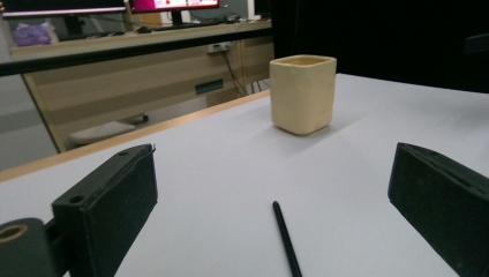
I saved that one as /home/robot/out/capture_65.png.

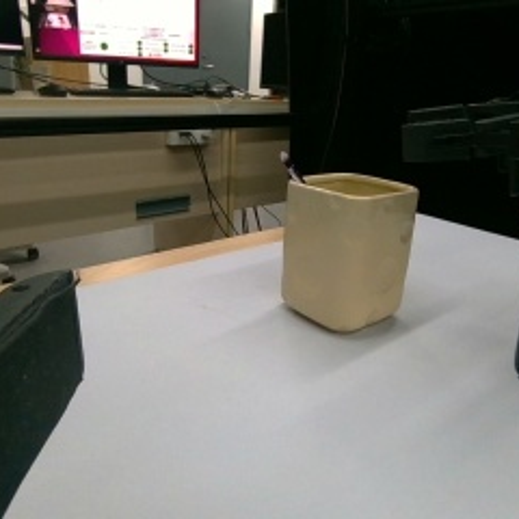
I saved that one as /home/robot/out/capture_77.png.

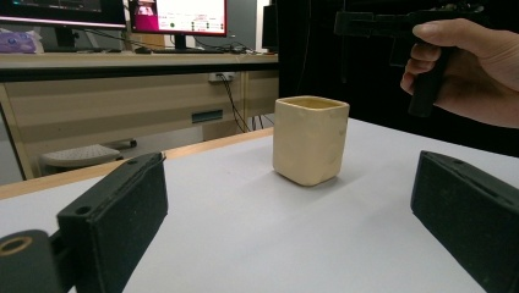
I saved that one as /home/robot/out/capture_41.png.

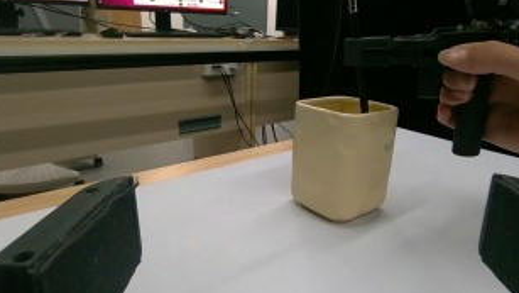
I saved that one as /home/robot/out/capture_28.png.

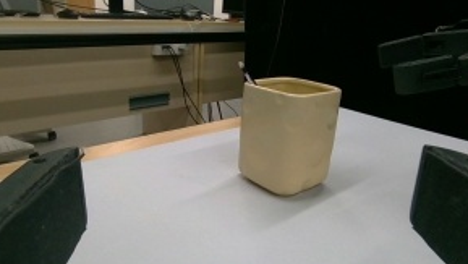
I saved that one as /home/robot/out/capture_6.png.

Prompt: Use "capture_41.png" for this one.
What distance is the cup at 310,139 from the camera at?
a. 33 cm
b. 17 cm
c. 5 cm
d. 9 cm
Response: a

